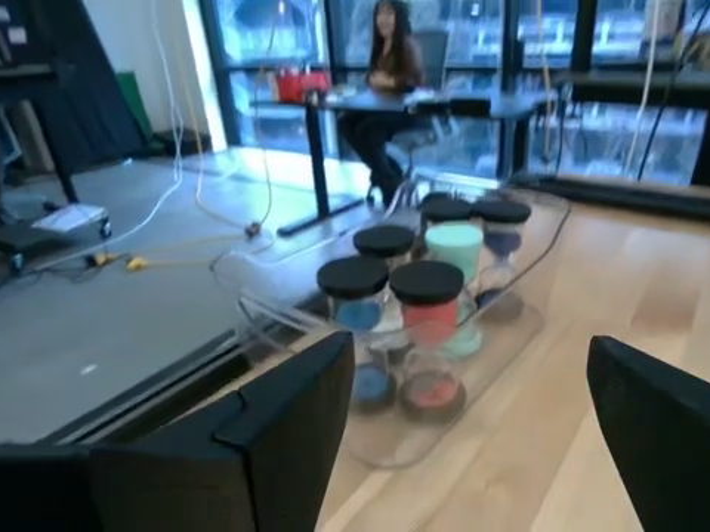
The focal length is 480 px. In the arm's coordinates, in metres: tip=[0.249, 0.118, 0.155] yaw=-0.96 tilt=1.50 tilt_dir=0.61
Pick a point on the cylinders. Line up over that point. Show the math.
Cylinders: at (423, 296)
Going straight down, the gripper lands: below the image
Offset right in the image ≈ -0.010 m
Offset up in the image ≈ 0.156 m
Image right, in the arm's axes = (cos(yaw), sin(yaw)) = (cos(-0.96), sin(-0.96)) = (0.574, -0.819)
Image up, in the arm's axes = (-sin(yaw), cos(yaw)) = (0.819, 0.574)
Move = offset right · image right + offset up · image up = -0.010 · (0.574, -0.819) + 0.156 · (0.819, 0.574) = (0.122, 0.098) m
New position = tip + move = (0.249, 0.118) + (0.122, 0.098) = (0.371, 0.216) m
Distance to move = √(0.122² + 0.098²) = 0.156 m
Already lined up (within 0.02 m)? 0.156 ≥ 0.02, so no
